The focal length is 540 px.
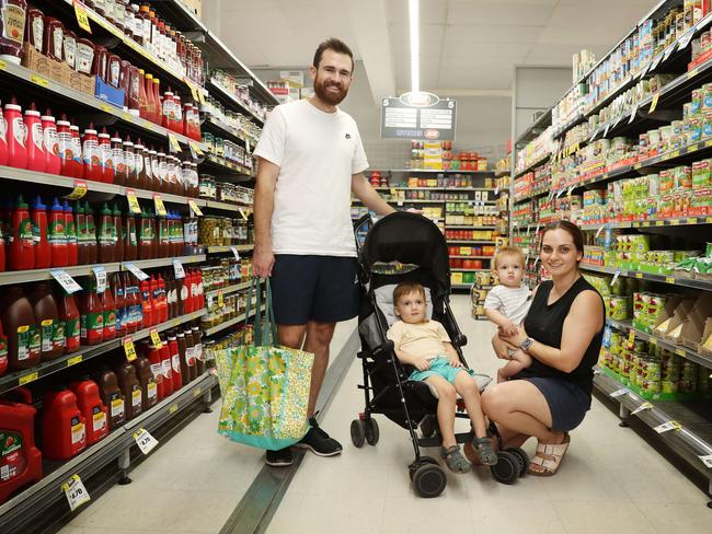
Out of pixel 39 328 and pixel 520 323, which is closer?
pixel 39 328

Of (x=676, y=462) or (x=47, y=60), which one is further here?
(x=676, y=462)

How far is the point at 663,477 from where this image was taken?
256 centimetres

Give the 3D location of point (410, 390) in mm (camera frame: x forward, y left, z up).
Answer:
(2500, -253, -574)

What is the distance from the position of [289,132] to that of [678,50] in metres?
2.20

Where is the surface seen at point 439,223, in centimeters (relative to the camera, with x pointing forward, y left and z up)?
(1169, -183, 94)

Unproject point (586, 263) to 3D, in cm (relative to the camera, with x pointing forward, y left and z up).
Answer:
(439, -189, 3)

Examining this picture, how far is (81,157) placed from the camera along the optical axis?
2.30m

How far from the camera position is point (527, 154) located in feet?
24.1

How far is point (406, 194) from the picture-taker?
40.0 feet

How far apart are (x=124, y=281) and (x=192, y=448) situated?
94 centimetres

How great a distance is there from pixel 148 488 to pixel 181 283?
124 centimetres

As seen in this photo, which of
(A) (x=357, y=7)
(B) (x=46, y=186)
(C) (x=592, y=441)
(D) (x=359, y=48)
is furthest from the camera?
(D) (x=359, y=48)

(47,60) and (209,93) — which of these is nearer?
(47,60)

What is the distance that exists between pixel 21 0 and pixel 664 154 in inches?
123

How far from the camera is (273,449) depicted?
238 cm

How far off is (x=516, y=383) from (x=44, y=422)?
79.0 inches

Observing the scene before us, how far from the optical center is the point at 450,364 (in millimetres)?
2641

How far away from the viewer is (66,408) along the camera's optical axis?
7.04 feet

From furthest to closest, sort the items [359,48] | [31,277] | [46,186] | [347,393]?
1. [359,48]
2. [347,393]
3. [46,186]
4. [31,277]

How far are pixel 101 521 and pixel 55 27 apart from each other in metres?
1.94

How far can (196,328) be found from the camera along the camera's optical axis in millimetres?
3430

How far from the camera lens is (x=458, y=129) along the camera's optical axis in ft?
42.1
